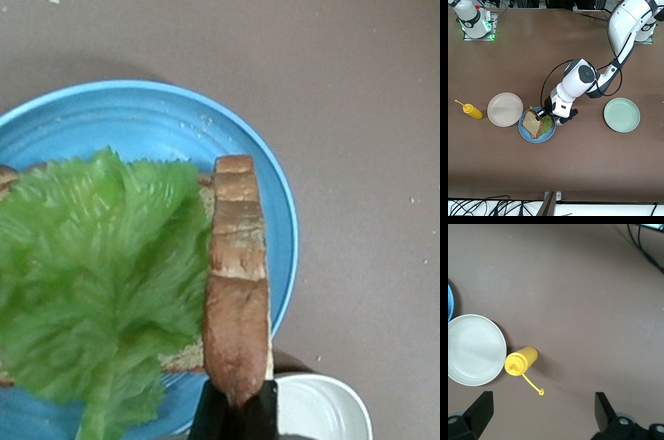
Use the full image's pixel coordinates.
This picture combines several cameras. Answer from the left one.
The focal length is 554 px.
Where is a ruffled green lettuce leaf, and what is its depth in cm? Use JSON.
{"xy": [86, 269], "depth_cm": 23.7}
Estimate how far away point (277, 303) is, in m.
0.329
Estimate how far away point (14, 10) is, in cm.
23.5
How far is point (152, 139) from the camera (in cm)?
27.6
